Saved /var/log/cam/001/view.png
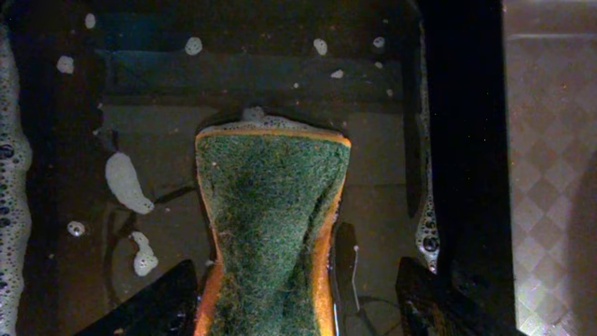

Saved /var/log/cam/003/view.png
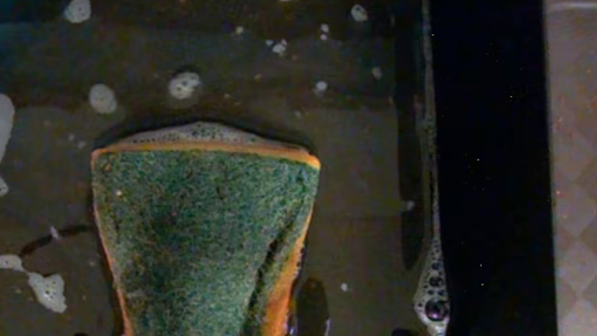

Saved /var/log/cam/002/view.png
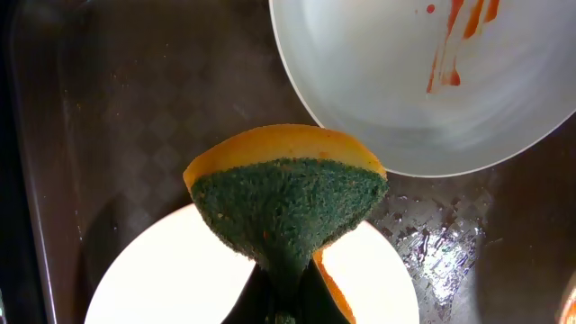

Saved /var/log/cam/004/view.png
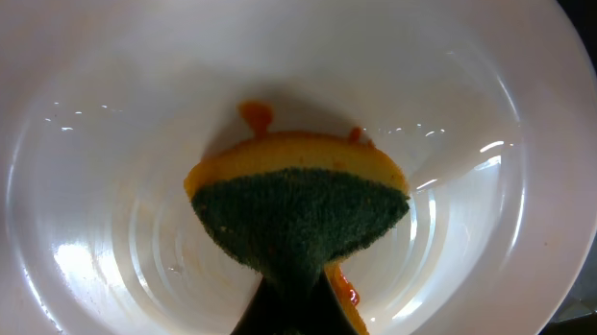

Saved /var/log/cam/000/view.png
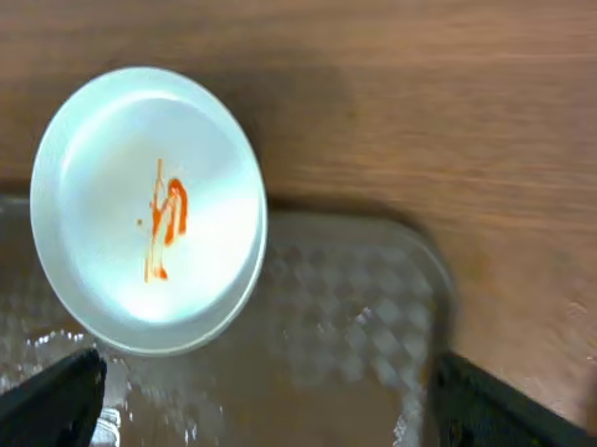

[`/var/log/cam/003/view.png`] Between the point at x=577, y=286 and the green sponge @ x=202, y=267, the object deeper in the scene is the point at x=577, y=286.
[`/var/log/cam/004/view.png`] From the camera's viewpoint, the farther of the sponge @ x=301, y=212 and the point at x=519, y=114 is the point at x=519, y=114.
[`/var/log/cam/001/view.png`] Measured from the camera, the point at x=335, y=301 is 0.124 m away.
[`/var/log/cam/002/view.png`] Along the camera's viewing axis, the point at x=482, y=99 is 0.171 m out.
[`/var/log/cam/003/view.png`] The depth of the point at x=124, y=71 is 0.121 m.
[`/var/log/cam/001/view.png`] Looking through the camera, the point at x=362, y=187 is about 0.127 m away.
